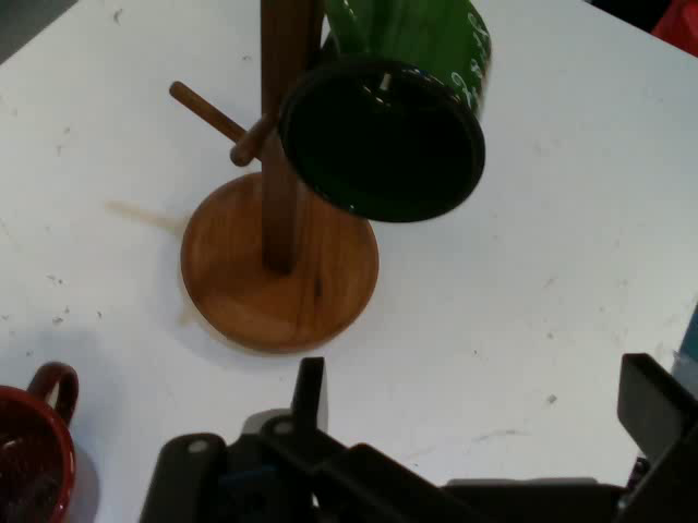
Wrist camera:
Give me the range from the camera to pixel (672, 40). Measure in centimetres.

76.2 centimeters

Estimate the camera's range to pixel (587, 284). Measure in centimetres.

52.7 centimeters

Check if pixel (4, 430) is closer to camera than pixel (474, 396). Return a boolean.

True

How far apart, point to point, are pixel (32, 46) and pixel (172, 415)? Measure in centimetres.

36.2 centimeters

